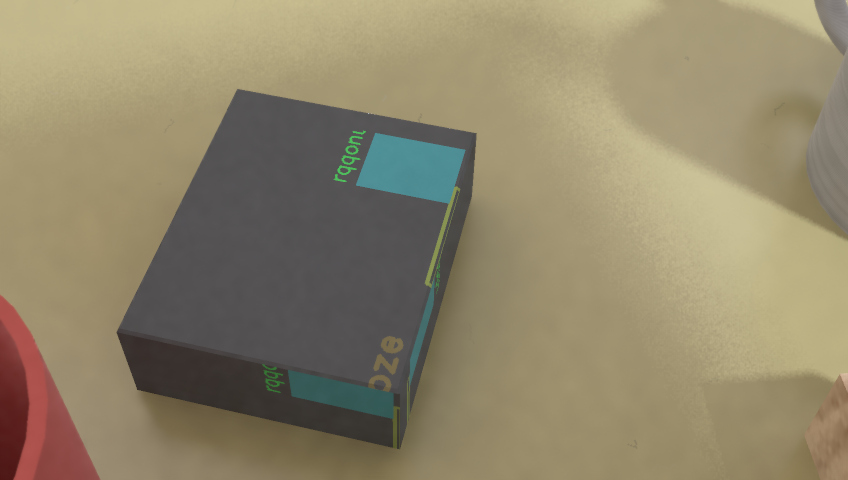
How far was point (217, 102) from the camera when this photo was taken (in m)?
0.379

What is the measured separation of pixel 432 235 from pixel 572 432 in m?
0.066

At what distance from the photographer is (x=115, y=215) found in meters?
0.348

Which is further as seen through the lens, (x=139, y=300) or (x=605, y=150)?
(x=605, y=150)

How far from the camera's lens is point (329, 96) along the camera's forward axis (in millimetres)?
382

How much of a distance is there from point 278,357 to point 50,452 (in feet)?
0.326

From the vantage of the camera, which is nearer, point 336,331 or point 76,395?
point 336,331

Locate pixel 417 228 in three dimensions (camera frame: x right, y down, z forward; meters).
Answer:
(-0.002, -0.003, 0.307)

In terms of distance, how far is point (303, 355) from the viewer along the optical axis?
0.281 metres

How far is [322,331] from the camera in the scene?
11.25 inches

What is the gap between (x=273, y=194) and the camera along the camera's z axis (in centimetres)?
31.4

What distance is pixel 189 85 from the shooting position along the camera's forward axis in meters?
0.384

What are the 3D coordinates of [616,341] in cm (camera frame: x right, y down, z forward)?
(5.6, 2.9, 32.2)

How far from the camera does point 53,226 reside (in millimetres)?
345

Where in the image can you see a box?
(305, 268)

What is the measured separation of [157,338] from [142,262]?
0.192ft

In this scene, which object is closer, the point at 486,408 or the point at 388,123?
the point at 486,408

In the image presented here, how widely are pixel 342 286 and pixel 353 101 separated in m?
0.105
